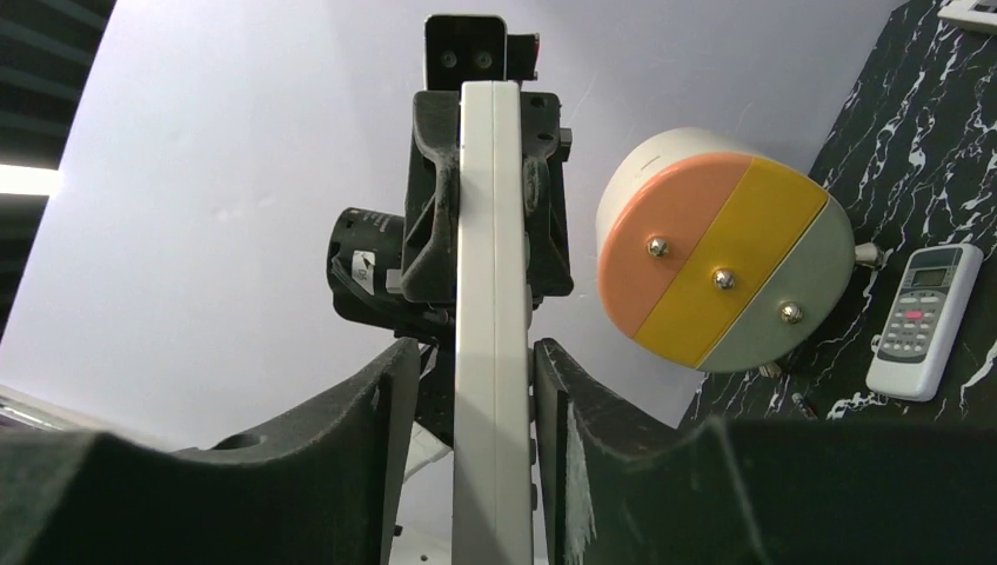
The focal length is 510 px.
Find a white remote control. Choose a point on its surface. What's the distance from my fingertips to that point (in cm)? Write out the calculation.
Where the fingertips would meet: at (472, 348), depth ≈ 14.9 cm
White remote control: at (943, 267), depth ≈ 41.2 cm
Ahead = object depth − fingertip depth = 41.2 − 14.9 = 26.3 cm
Right of the fingertips ≈ 37.1 cm
Down from the fingertips ≈ -3.4 cm
Straight-line distance = √(ahead² + right² + down²) = √(26.3² + 37.1² + (-3.4)²) = 45.6 cm
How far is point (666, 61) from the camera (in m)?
0.684
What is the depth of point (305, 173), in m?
0.705
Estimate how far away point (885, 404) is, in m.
0.427
